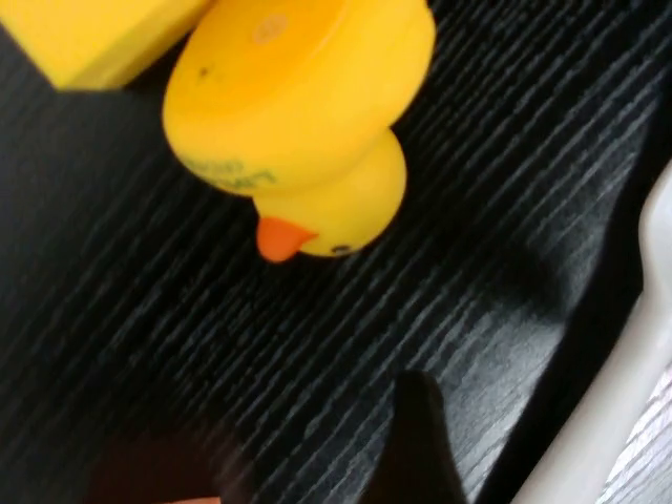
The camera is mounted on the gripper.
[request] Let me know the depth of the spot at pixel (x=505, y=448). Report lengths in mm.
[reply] Somewhere near 160 millimeters.
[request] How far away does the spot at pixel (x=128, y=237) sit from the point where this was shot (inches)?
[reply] About 5.6 inches from the camera.
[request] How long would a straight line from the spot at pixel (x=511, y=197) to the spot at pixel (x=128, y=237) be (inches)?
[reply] My estimate is 3.4 inches.
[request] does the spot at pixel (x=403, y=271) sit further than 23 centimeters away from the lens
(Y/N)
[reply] N
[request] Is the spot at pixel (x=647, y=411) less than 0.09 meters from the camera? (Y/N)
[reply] N
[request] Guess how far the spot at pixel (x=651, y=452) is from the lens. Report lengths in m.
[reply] It's about 0.160 meters away.
